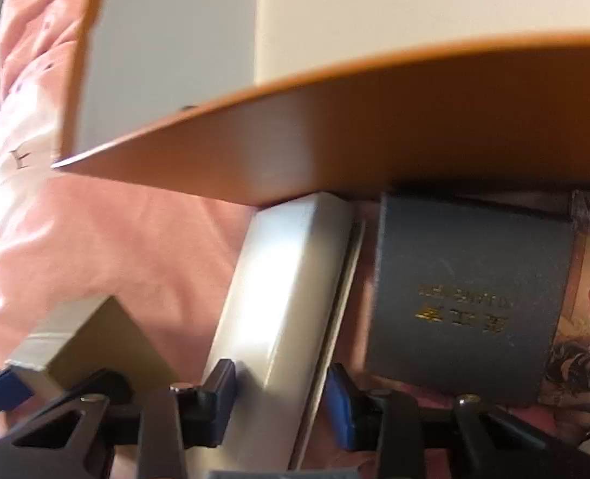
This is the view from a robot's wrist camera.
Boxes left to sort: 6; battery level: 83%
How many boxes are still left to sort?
There are 6 boxes left to sort.
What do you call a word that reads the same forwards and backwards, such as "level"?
A palindrome
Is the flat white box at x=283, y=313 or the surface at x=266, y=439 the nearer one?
the surface at x=266, y=439
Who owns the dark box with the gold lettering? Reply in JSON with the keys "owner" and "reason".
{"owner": null, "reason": "The photo can't show who owns the box."}
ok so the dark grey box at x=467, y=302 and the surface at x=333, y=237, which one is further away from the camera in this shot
the surface at x=333, y=237
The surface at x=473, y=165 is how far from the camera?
0.119 m
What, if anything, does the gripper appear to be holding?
The gripper doesn't appear to be holding anything, as its fingers are spread apart.
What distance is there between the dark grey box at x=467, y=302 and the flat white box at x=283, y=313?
0.070 m
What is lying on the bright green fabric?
The fabric is pink, not green.
